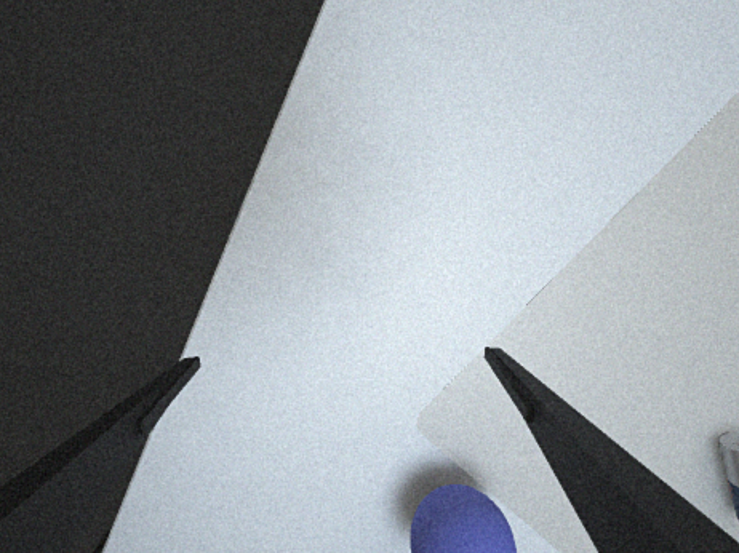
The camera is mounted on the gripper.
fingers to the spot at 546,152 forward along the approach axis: 13 centimeters
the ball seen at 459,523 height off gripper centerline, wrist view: down by 14 centimeters
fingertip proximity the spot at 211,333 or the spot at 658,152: the spot at 211,333
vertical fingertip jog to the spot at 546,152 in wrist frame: up by 8 centimeters
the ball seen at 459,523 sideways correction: right by 7 centimeters
